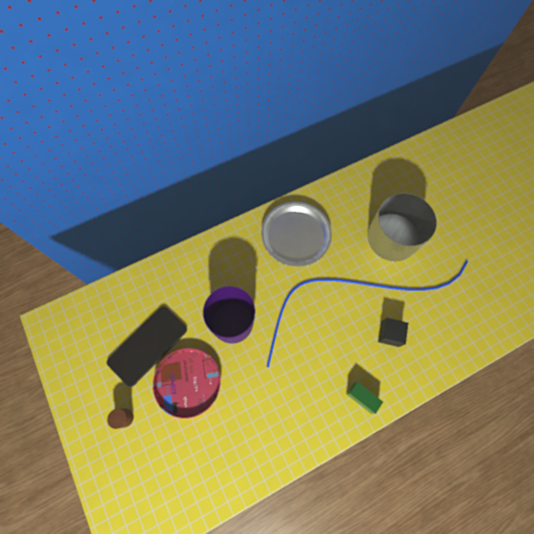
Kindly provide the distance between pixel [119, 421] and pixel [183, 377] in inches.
5.4

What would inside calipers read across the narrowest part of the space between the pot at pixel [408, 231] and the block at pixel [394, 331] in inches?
5.5

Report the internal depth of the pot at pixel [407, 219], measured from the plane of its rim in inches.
3.5

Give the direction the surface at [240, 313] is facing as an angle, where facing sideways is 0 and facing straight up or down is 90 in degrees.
89

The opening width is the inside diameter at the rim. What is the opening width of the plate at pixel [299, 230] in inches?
5.8

